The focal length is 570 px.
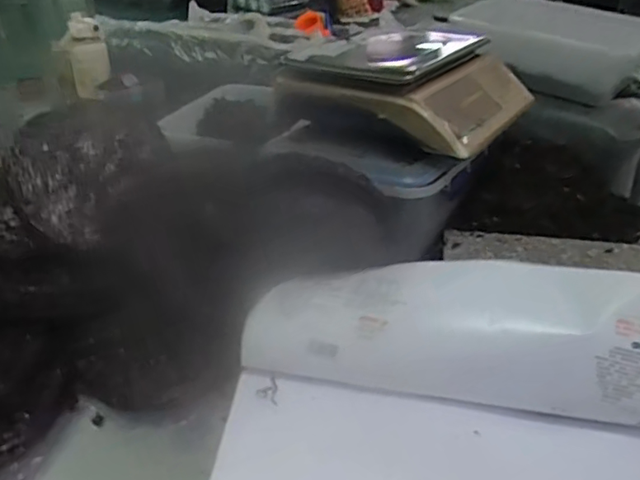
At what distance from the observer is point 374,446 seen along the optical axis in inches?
23.78

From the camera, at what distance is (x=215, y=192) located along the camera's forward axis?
73.9 centimetres

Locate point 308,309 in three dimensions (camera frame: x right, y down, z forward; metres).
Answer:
(-0.013, 0.077, 0.631)

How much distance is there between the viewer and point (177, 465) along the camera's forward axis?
0.608 m

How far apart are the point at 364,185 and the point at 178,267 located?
0.829 feet

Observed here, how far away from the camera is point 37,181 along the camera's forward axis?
0.706 metres

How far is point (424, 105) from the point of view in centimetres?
81.3

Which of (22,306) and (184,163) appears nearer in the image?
(22,306)

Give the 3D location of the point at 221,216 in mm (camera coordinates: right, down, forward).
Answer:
(-125, -30, 727)

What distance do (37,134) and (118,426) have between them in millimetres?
380

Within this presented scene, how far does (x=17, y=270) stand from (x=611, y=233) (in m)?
0.866

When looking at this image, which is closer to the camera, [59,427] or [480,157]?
[59,427]

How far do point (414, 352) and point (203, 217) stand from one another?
1.020 feet

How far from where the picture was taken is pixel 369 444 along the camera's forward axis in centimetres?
60.5

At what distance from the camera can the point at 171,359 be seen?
671mm

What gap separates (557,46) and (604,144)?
8.71 inches

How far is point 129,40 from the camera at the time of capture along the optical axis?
164.8 centimetres

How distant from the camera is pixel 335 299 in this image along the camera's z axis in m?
0.631

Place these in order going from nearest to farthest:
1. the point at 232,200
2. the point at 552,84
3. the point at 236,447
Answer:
the point at 236,447, the point at 232,200, the point at 552,84

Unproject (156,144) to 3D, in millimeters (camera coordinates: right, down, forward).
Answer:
(-220, -128, 771)

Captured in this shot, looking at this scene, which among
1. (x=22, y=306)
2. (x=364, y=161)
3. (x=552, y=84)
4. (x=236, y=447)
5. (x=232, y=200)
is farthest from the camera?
(x=552, y=84)

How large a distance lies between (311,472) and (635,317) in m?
0.361

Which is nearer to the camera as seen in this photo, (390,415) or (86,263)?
(390,415)
